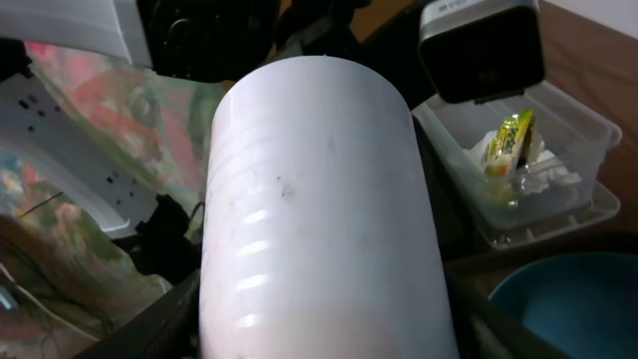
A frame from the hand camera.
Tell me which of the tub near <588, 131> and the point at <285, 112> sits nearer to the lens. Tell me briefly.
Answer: The point at <285, 112> is closer.
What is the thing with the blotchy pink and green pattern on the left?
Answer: Patterned fabric
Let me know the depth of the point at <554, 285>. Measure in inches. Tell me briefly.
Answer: That's 11.4 inches.
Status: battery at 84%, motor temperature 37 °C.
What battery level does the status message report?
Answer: 84%
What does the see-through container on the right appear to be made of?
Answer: It appears to be made of clear plastic.
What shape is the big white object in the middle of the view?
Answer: Roughly cylindrical
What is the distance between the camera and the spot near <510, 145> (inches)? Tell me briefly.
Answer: It's about 15.9 inches away.
